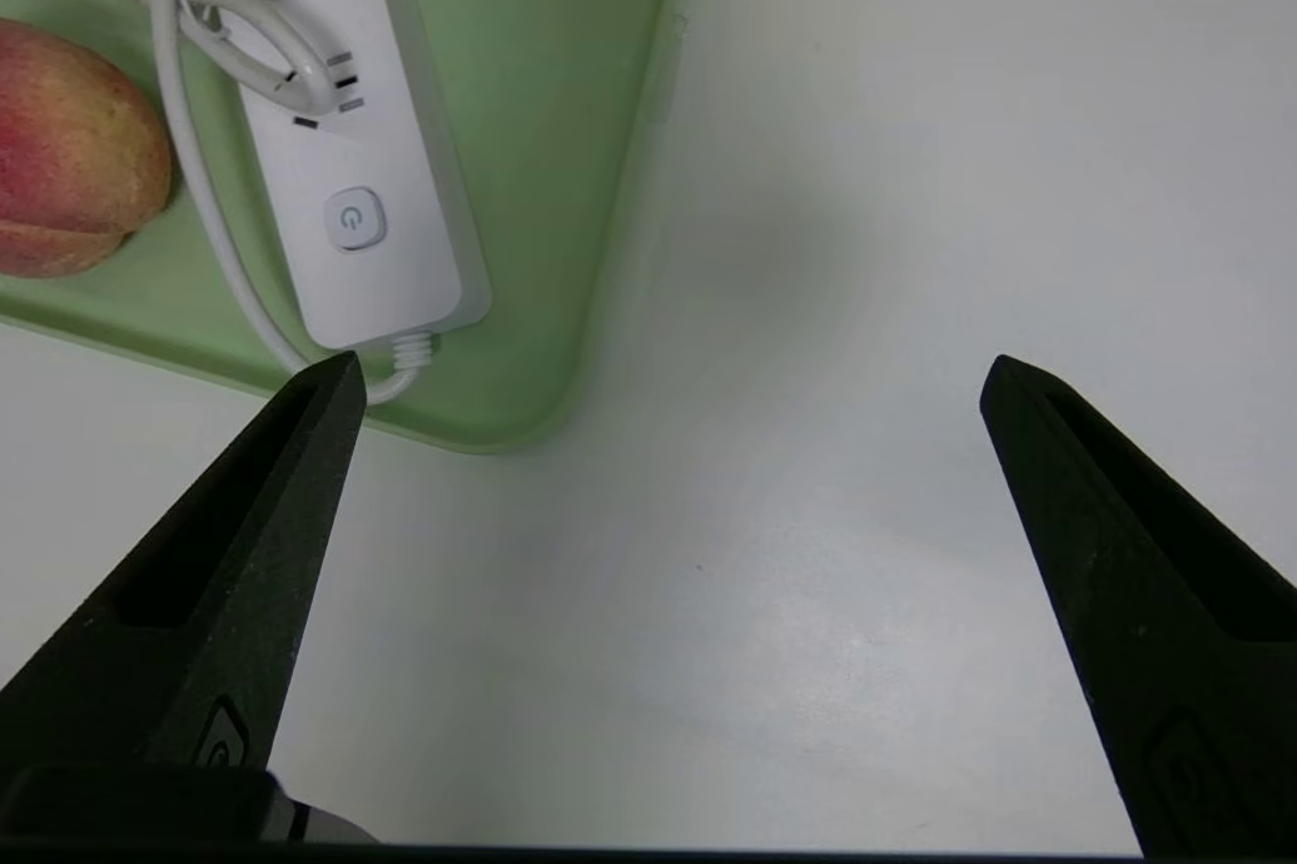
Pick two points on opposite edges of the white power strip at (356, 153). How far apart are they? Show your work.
Physical span ≈ 5.3 cm
Opposite edges: (264, 177), (446, 130)
Apparent span = √((446 − 264)² + (177 − 130)²) = 188 px
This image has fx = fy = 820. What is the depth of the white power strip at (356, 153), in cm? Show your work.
Distance from the camera = focal length × physical span ÷ apparent span = 820 × 5.3 ÷ 188 = 23.1 cm
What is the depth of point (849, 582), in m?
0.245
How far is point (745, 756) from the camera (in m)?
0.256
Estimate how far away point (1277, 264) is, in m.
0.217
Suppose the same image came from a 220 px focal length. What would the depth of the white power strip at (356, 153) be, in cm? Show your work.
Distance from the camera = focal length × physical span ÷ apparent span = 220 × 5.3 ÷ 188 = 6.2 cm
